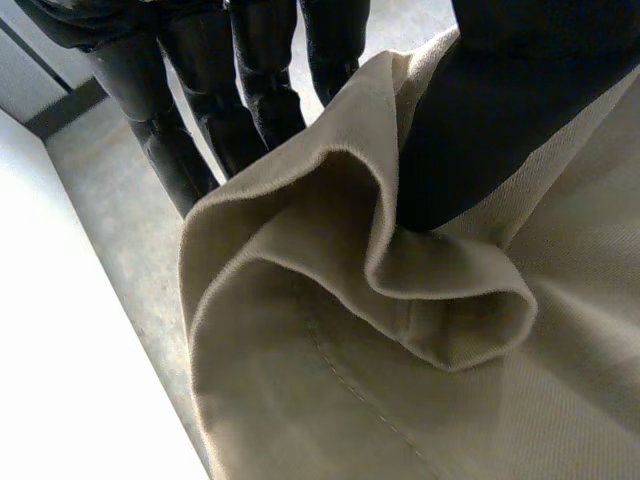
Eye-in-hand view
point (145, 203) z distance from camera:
101cm
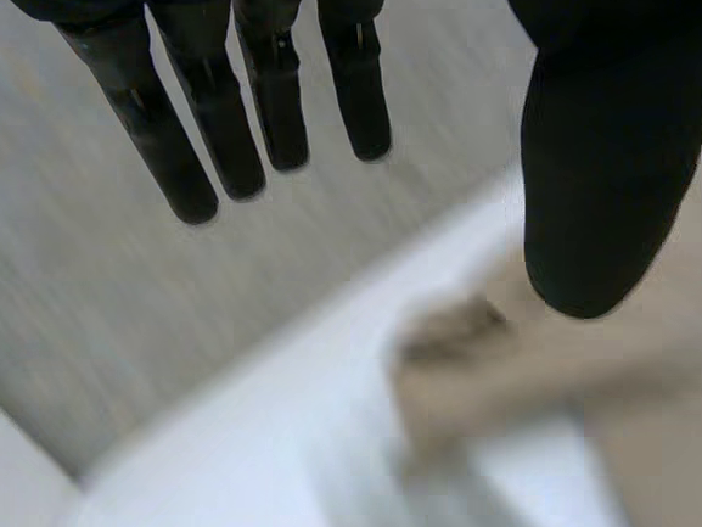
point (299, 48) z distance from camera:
61cm
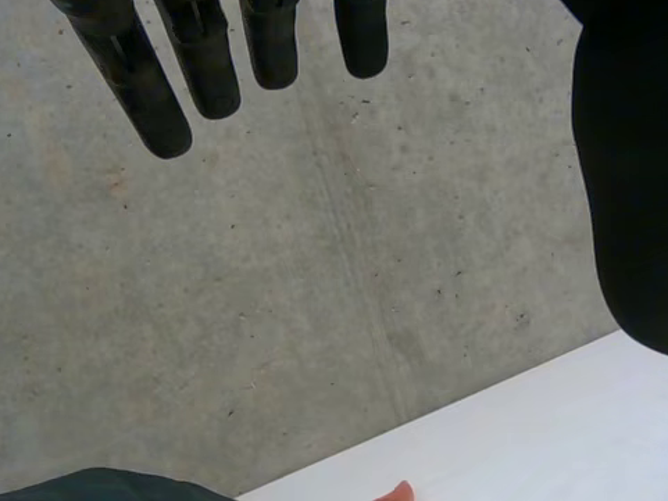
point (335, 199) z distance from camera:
71cm
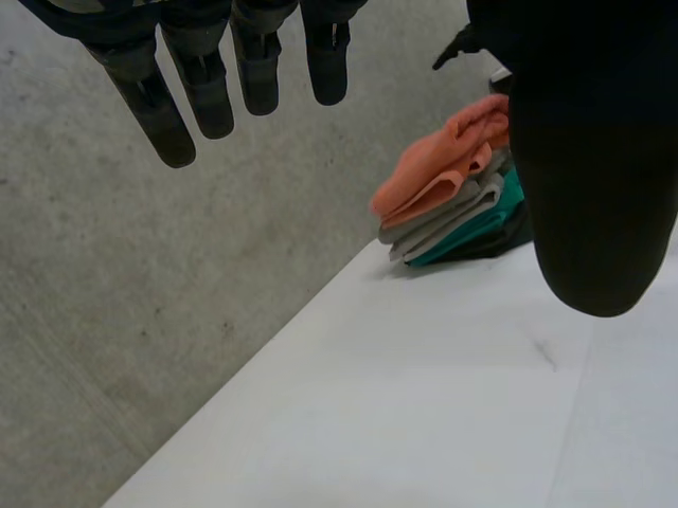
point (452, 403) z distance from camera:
39cm
